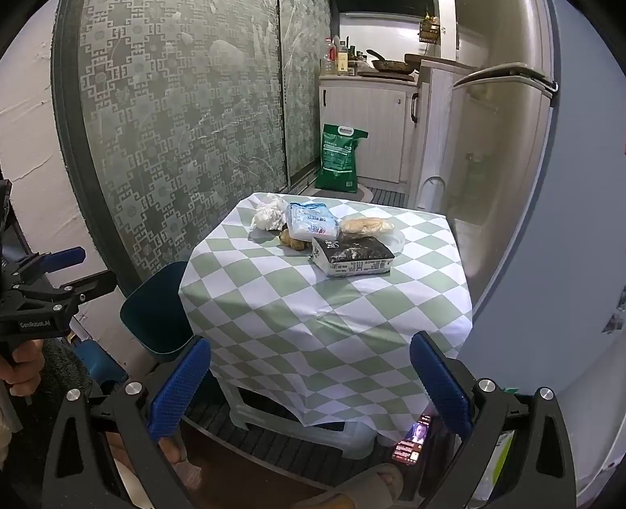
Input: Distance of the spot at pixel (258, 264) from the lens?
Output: approximately 25.1 cm
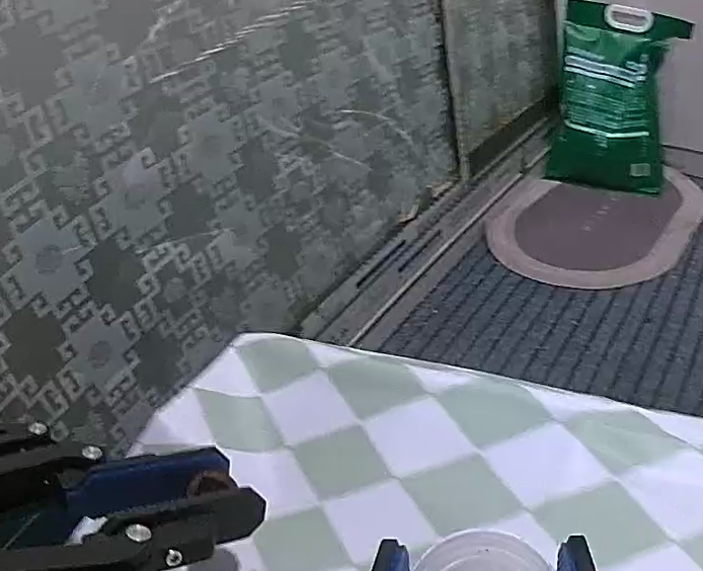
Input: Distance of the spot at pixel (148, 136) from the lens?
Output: approximately 61.0 cm
